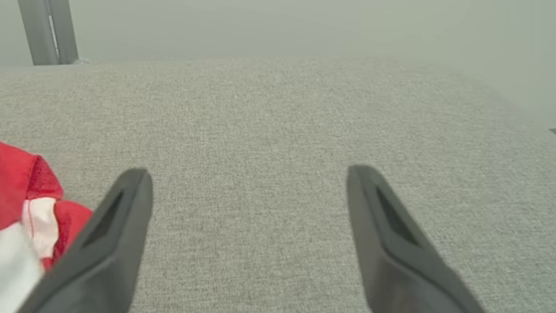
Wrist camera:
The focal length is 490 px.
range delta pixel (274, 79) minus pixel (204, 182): 5.4 inches
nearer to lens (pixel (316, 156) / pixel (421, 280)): pixel (421, 280)
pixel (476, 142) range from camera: 14.6 inches
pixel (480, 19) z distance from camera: 32.2 inches
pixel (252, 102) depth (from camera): 15.4 inches
